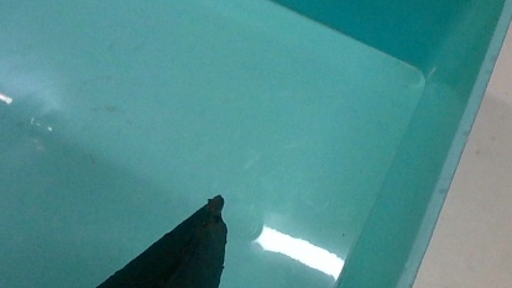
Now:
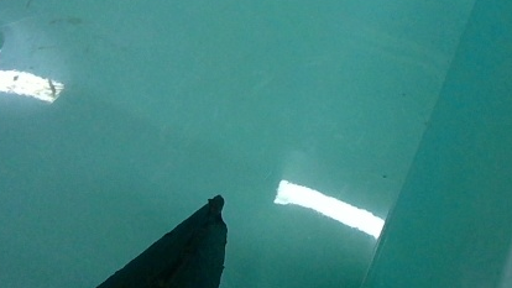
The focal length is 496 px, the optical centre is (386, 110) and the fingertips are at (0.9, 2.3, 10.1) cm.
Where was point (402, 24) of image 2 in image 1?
[363, 116]
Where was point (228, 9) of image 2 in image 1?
[228, 101]
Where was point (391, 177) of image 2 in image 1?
[348, 235]
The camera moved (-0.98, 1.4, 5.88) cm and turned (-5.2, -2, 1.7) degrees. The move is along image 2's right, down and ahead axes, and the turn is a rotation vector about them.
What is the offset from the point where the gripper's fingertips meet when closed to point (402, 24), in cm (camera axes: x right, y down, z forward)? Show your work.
In image 1: (363, 116)
Lens distortion: small
With the camera's turn undone = (363, 116) rotated by (5.2, 2, -1.7) degrees = (380, 71)
Parallax in y = 71 - 24 = 47 px
Pixels from centre = 71 - 110 = -39 px
Depth = (focal length * move down - pixels from centre * move ahead) / parallax = (496 * 1.4 - (-39) * 5.88) / 47 = (694.4 - (-229.32)) / 47 = 923.72 / 47 = 19.7 cm
Right of the camera = (x - centre x) * depth / focal length = (402 - 386) * 19.7 / 496 = 0.6 cm
Down from the camera = (y - centre y) * depth / focal length = (24 - 110) * 19.7 / 496 = -3.4 cm
From the fingertips = (right, down, depth) - fingertips = (0.6, -3.4, 19.7) - (0.9, 2.3, 10.1) = (-0.3, -5.7, 9.6) cm
Would closing now pinch that exact spot? no
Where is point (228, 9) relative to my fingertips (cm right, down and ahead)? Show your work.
In image 1: (228, 101)
Lens distortion: small
With the camera's turn undone = (228, 101) rotated by (5.2, 2, -1.7) degrees = (245, 61)
Parallax in y = 61 - 9 = 52 px
Pixels from centre = 61 - 110 = -49 px
Depth = (focal length * move down - pixels from centre * move ahead) / parallax = (496 * 1.4 - (-49) * 5.88) / 52 = (694.4 - (-288.12)) / 52 = 982.52 / 52 = 18.9 cm
Right of the camera = (x - centre x) * depth / focal length = (228 - 386) * 18.9 / 496 = -6.0 cm
Down from the camera = (y - centre y) * depth / focal length = (9 - 110) * 18.9 / 496 = -3.8 cm
From the fingertips = (right, down, depth) - fingertips = (-6.0, -3.8, 18.9) - (0.9, 2.3, 10.1) = (-6.9, -6.1, 8.8) cm
Would closing now pinch that exact spot? no
